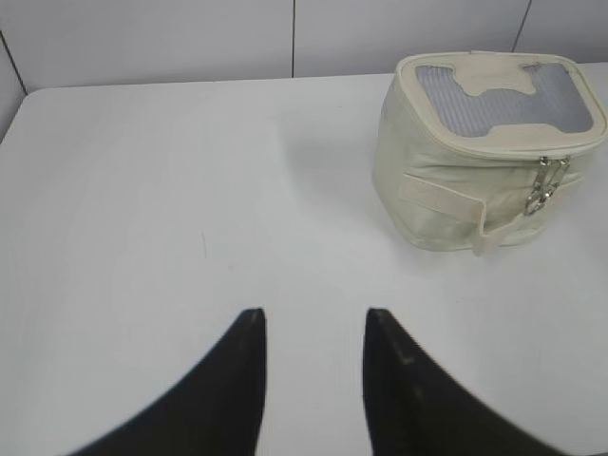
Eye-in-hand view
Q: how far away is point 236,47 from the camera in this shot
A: 27.6 inches
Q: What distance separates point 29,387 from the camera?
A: 14.1 inches
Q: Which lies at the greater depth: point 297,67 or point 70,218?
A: point 297,67
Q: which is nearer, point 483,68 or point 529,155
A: point 529,155
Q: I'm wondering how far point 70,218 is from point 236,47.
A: 14.1 inches
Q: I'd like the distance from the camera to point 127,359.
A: 14.9 inches
